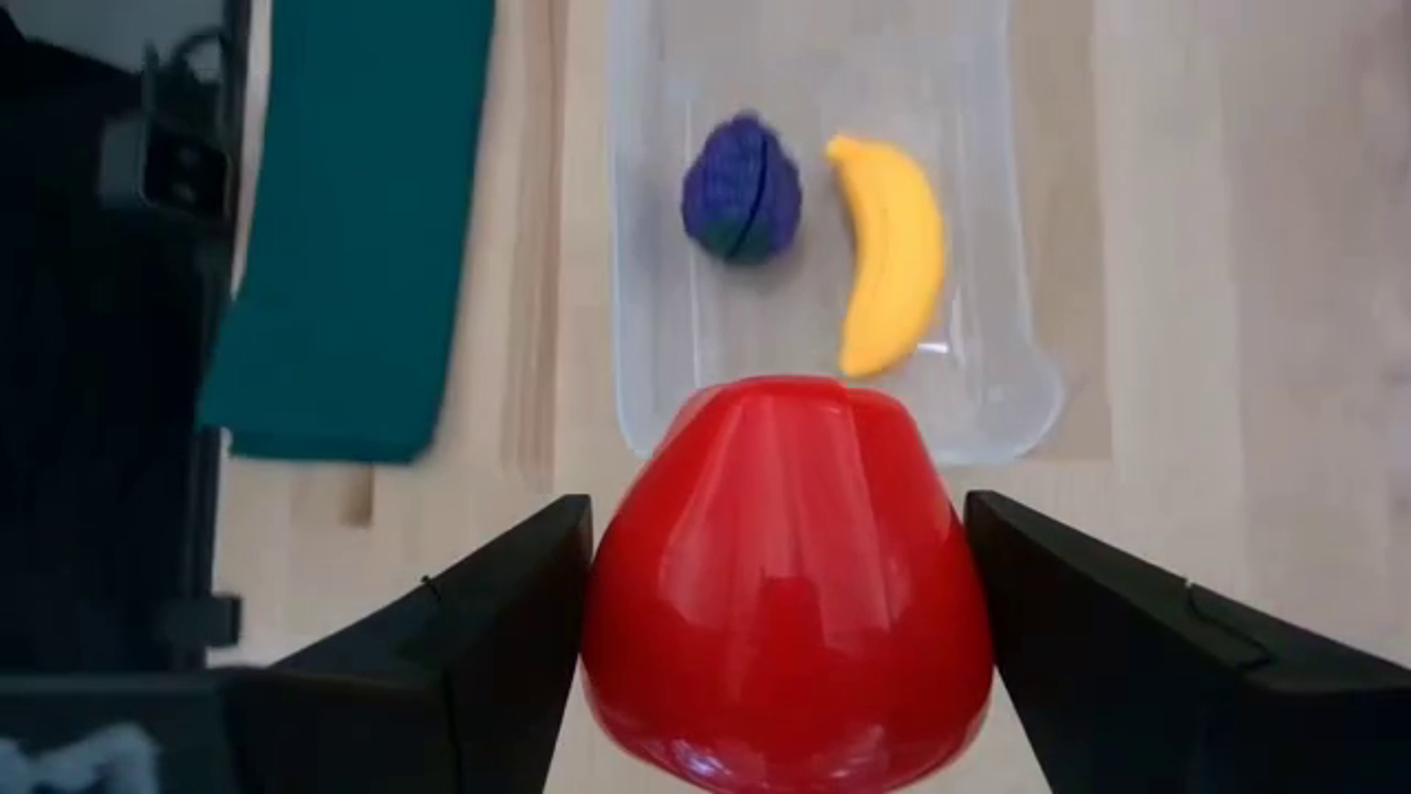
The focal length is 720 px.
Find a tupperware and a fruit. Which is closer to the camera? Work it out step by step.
Tupperware: pixel (640, 351), depth ≈ 32.2 cm
Fruit: pixel (785, 578), depth ≈ 7.7 cm
Depths: 7.7 < 32.2
Answer: fruit
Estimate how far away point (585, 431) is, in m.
0.324
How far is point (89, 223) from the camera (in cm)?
39.1
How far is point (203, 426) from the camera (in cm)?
36.4
